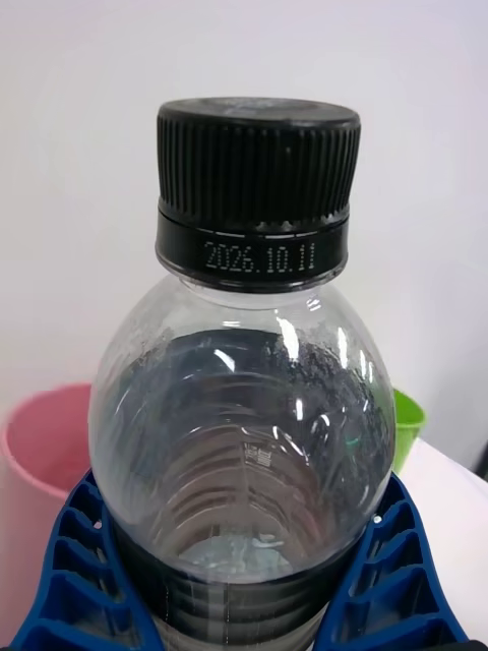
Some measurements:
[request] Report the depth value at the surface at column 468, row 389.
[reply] 1072 mm
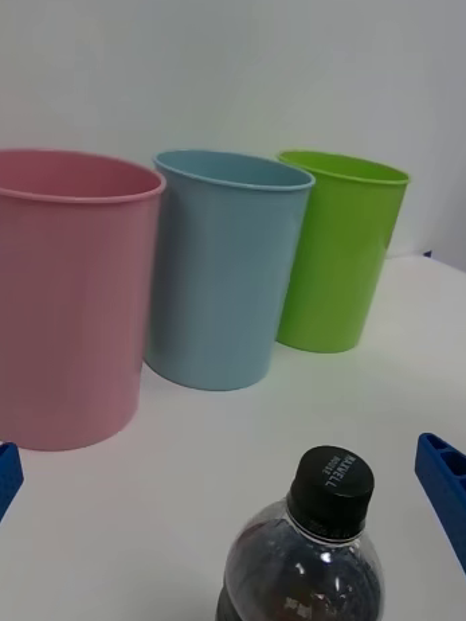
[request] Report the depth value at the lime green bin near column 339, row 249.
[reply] 618 mm
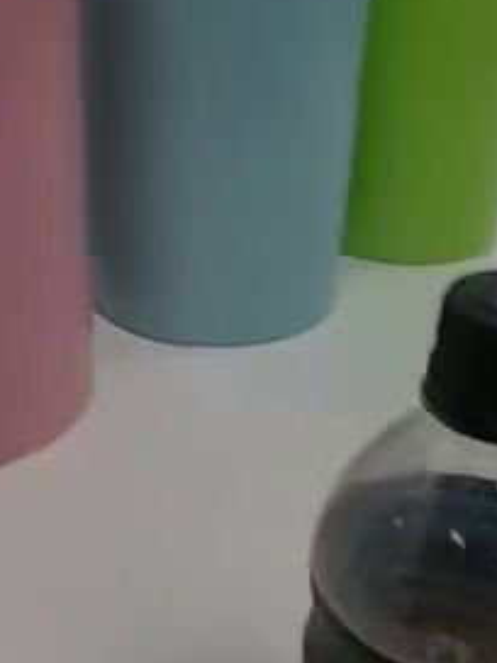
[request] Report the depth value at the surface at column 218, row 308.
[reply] 529 mm
